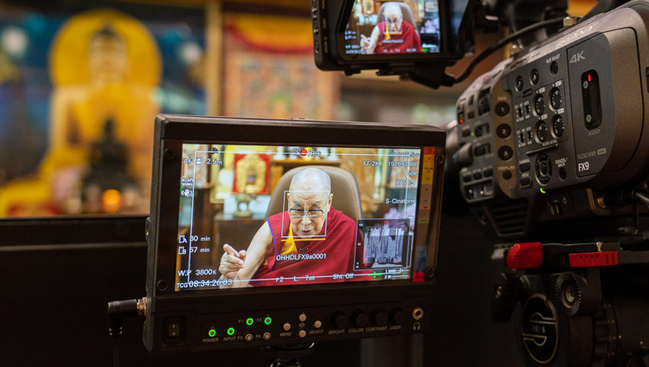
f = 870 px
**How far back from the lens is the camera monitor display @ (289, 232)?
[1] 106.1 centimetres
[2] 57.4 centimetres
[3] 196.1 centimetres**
[2]

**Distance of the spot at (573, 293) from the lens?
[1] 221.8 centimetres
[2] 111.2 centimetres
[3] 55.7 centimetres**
[3]

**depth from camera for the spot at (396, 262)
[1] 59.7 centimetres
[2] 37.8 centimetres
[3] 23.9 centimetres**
[1]

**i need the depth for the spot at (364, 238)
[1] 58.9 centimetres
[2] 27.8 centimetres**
[1]

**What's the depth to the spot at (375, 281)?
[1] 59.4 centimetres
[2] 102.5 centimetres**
[1]

